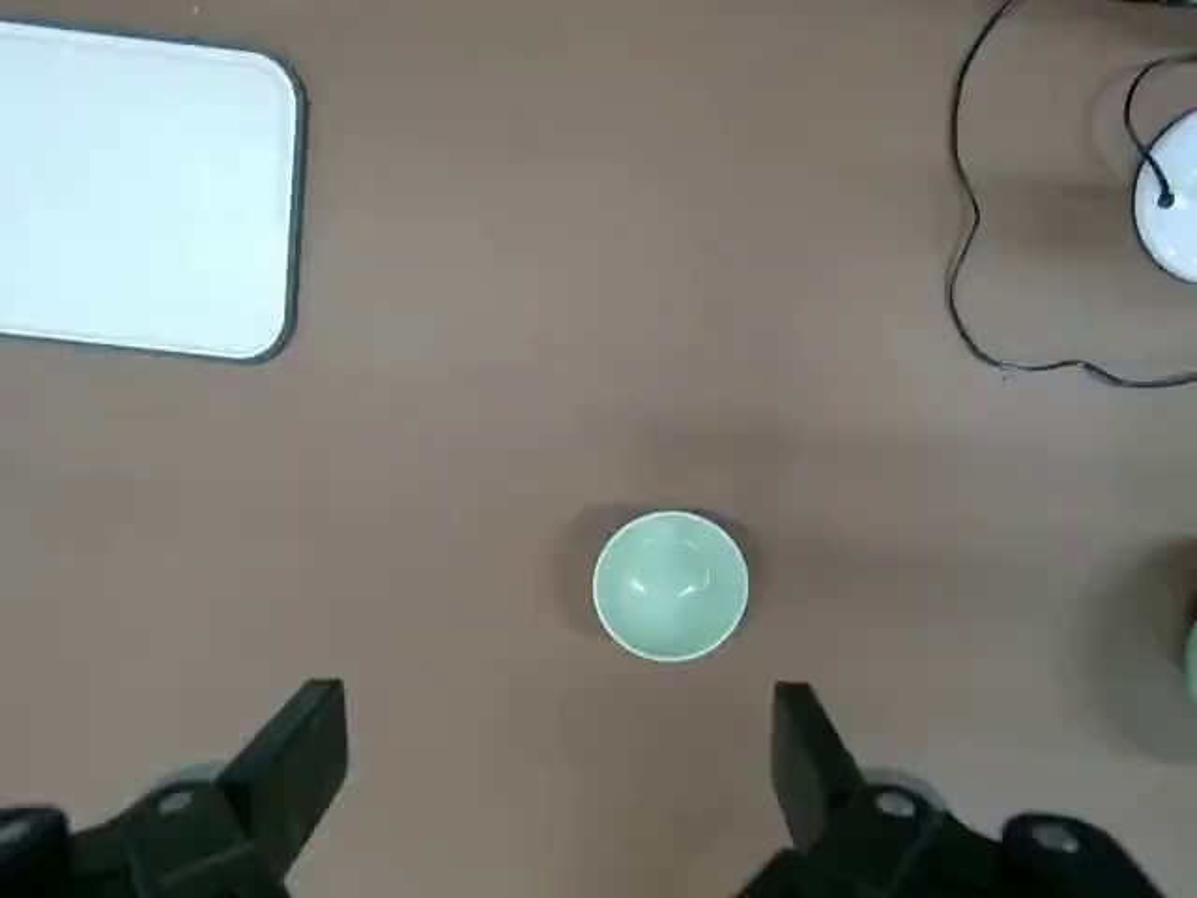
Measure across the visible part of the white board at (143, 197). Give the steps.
Real size ≈ 24.0 cm
Edges: (128, 346), (159, 41)
Apparent size = √((159 - 128)² + (346 - 41)²) = 307 px
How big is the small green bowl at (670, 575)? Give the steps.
Real size ≈ 12.1 cm
Edges: (593, 586), (747, 586)
Apparent size = 747 - 593 = 154 px
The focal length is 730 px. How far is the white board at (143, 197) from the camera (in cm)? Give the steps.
Distance from the camera = focal length · real size / apparent size = 730 · 24.0 / 307 = 57.1 cm
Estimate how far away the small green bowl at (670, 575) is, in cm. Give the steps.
Distance from the camera = focal length · real size / apparent size = 730 · 12.1 / 154 = 57.4 cm
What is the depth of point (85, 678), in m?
0.63
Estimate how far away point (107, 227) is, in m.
0.58
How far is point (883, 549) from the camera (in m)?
0.61
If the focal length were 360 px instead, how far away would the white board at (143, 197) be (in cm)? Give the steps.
Distance from the camera = focal length · real size / apparent size = 360 · 24.0 / 307 = 28.1 cm
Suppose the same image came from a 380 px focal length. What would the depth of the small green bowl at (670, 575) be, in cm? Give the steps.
Distance from the camera = focal length · real size / apparent size = 380 · 12.1 / 154 = 29.9 cm
